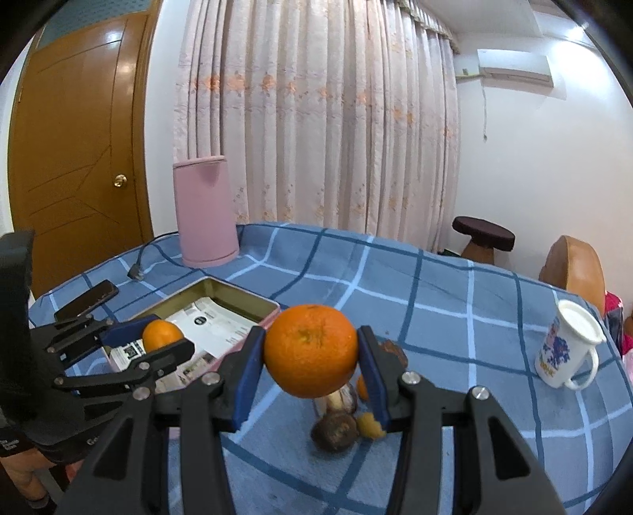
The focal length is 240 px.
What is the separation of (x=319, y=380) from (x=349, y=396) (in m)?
0.120

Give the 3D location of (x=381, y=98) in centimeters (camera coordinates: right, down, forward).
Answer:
(47.1, -113.2, 123.8)

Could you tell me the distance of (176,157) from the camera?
32.86 inches

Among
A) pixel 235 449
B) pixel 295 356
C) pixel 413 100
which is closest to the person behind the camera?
pixel 295 356

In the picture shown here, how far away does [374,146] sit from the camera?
1.385 meters

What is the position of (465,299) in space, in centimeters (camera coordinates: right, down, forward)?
(26.7, 4.8, 35.0)

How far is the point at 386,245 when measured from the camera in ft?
1.479

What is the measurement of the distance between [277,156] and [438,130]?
1592mm

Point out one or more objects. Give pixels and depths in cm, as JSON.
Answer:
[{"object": "bigger orange", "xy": [311, 350], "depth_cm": 9.6}]

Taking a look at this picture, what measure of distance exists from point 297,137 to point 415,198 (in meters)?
1.205

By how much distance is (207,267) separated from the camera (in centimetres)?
48.0

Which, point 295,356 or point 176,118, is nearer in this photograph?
point 295,356

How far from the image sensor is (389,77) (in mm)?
1201

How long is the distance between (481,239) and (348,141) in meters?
1.313

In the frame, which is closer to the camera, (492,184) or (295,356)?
(295,356)

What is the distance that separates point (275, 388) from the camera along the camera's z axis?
0.752 feet

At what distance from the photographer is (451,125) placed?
1.720 metres

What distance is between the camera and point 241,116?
3.026 ft
